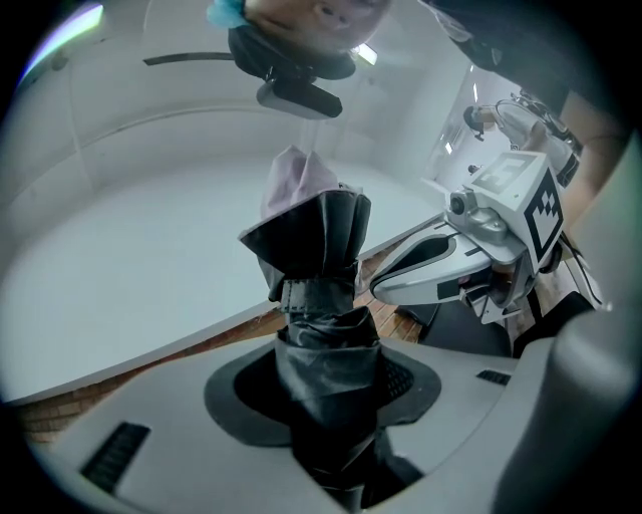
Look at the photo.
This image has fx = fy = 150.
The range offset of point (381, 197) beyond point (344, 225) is 51.5 in.
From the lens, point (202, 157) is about 44.9 in away.
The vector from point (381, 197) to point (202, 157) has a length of 74.4 in.
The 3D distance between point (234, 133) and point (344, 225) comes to 74.5 in.
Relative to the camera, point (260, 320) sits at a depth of 21.2 in.
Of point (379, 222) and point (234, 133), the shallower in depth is point (379, 222).
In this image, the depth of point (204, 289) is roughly 16.5 in.
